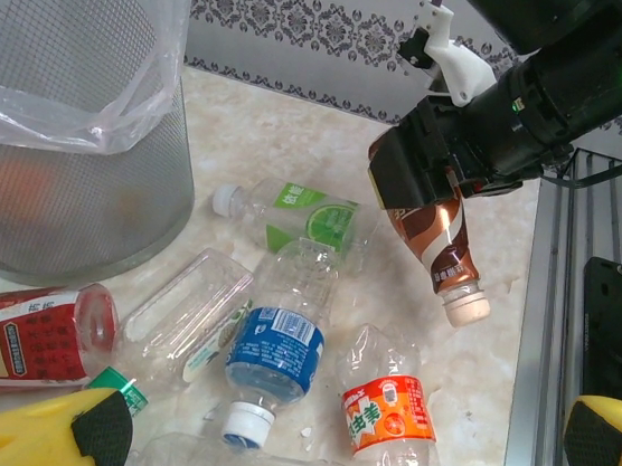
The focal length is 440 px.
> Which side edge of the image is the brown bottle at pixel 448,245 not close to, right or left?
Left
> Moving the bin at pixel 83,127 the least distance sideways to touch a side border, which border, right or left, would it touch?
Left
